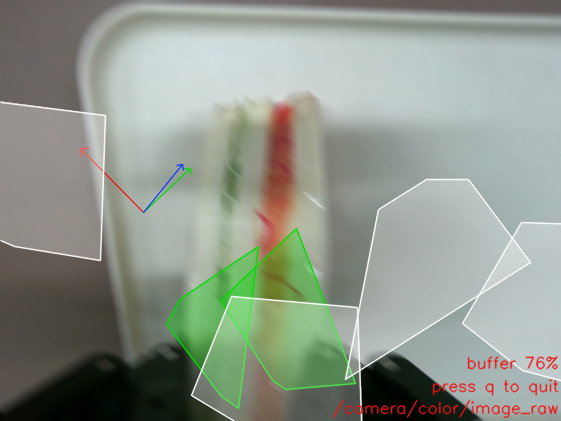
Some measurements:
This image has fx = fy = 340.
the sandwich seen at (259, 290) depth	11.5 cm
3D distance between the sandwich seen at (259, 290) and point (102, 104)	12.3 cm
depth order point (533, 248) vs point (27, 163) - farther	Point (533, 248)
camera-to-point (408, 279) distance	21.3 cm
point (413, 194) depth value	19.5 cm
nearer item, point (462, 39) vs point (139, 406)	Point (139, 406)
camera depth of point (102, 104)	16.4 cm
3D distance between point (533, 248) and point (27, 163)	29.8 cm
